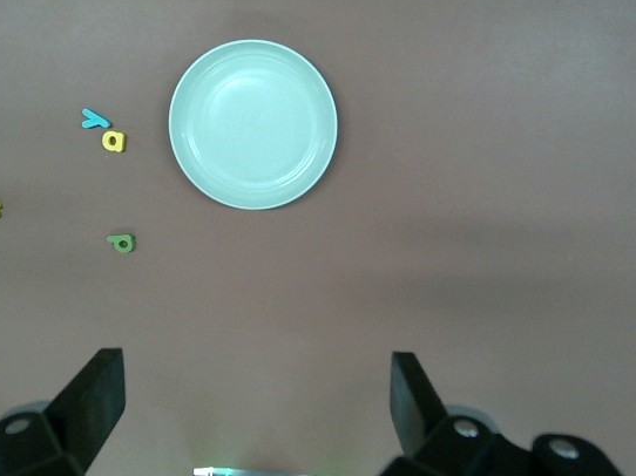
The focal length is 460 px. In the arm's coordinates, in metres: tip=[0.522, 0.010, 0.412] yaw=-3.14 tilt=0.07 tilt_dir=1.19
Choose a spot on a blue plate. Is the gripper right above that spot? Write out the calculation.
Blue plate: pixel (254, 121)
Going straight down, the gripper lands at: (288, 185)
Gap right in the image ≈ -0.041 m
Gap up in the image ≈ 0.079 m
Image right, in the arm's axes = (cos(yaw), sin(yaw)) = (cos(-3.14), sin(-3.14)) = (-1.000, -0.002)
Image up, in the arm's axes = (-sin(yaw), cos(yaw)) = (0.002, -1.000)
Move = gap right × image right + gap up × image up = -0.041 × (-1.000, -0.002) + 0.079 × (0.002, -1.000) = (0.041, -0.079) m
Target = tip + move = (0.522, 0.010) + (0.041, -0.079) = (0.563, -0.069) m
Distance to move = √(0.041² + (-0.079)²) = 0.089 m
Lined up (within 0.02 m)? 0.089 ≥ 0.02, so no
